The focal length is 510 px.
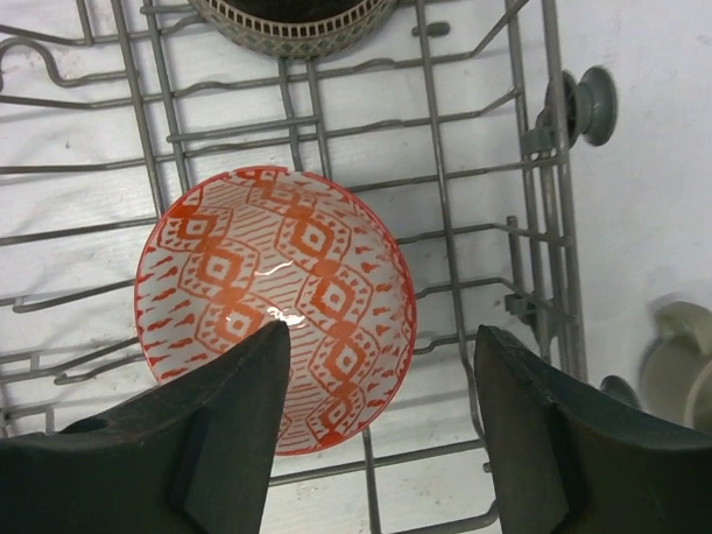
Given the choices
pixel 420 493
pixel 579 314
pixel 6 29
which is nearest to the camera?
pixel 579 314

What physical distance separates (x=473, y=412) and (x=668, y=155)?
0.175 m

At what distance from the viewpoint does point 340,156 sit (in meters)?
0.257

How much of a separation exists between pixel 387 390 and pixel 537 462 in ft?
0.401

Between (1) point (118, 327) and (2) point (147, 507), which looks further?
(1) point (118, 327)

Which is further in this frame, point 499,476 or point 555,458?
point 499,476

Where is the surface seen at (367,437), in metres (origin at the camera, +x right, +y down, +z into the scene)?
(0.007, 0.094, 0.279)

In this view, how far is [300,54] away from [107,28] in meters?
0.095

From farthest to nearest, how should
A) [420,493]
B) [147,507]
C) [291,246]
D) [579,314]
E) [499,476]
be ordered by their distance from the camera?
[420,493], [291,246], [579,314], [499,476], [147,507]

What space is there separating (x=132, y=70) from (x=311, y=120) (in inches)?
3.46

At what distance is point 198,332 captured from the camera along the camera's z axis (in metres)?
0.222

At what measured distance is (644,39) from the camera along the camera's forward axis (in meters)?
0.252

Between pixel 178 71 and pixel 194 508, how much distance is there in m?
0.226

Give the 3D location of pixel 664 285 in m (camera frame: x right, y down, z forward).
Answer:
(0.173, 0.010, 0.270)

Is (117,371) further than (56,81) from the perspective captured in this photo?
Yes

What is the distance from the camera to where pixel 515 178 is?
0.855 feet

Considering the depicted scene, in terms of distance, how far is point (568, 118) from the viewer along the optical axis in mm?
177

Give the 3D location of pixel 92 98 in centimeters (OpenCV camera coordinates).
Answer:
(-12.6, -8.1, 25.2)

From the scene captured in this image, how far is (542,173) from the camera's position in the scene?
7.27 inches

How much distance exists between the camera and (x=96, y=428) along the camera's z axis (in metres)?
0.074

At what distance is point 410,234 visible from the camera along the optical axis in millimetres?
262

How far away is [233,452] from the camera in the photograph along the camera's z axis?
0.094m

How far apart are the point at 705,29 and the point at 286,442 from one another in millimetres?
292
